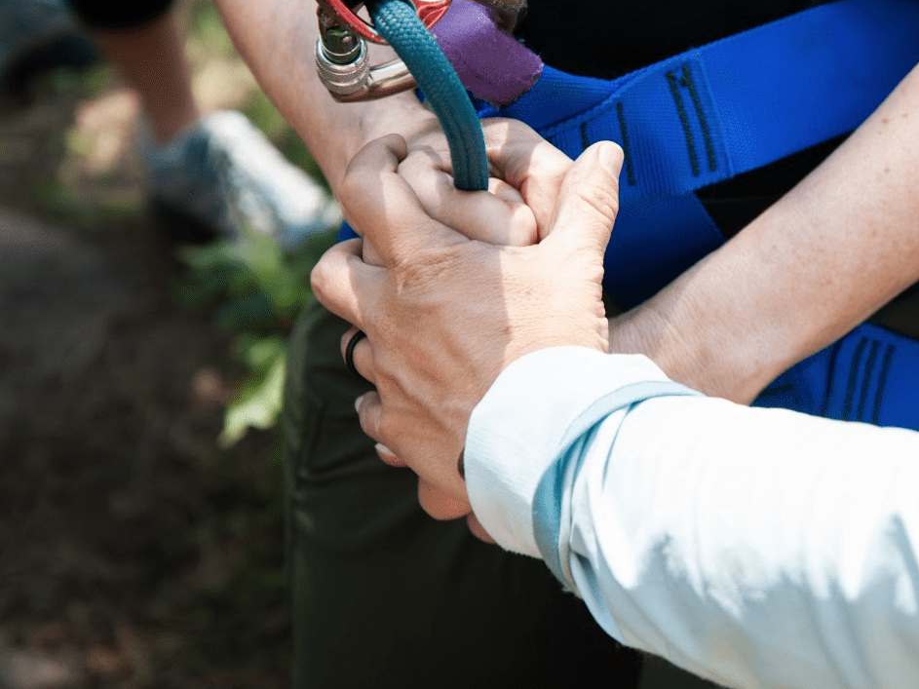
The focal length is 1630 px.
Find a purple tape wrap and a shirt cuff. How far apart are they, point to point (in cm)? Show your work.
Purple tape wrap: at (485, 55), depth ≈ 79.9 cm
Shirt cuff: at (543, 429), depth ≈ 67.2 cm
Difference in the image plane ≈ 17.0 cm
Depth difference = 79.9 - 67.2 = 12.7 cm
Total distance = sqrt(difference in the image plane^2 + depth difference^2) = sqrt(17.0^2 + 12.7^2) = 21.2 cm
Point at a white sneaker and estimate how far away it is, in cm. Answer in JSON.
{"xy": [235, 182], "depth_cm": 166.2}
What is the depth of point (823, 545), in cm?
62.6
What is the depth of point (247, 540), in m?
1.443
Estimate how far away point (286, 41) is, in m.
0.898
